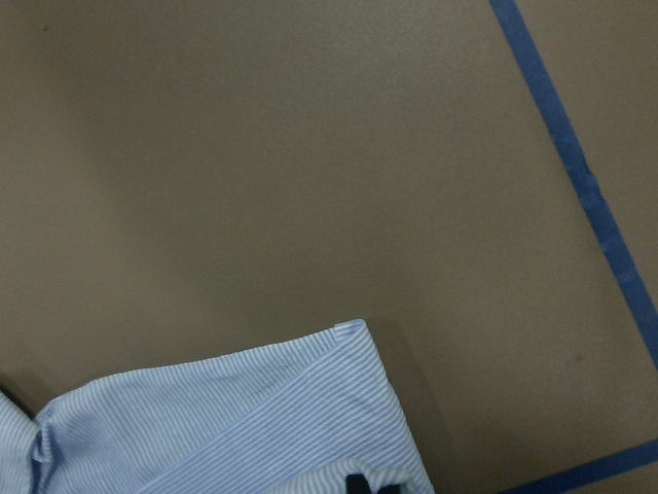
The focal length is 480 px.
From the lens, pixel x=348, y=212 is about 9.3 in away.
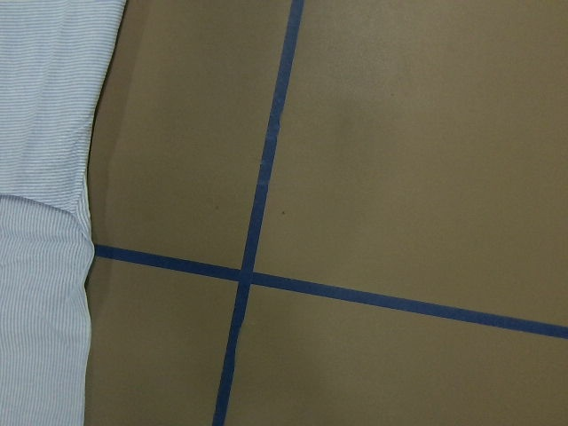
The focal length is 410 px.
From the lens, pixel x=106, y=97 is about 13.1 in away.
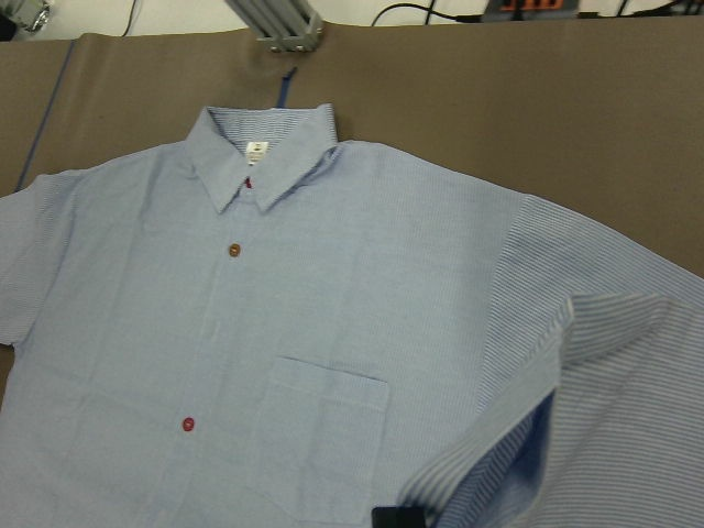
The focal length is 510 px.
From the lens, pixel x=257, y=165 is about 20.2 in away.
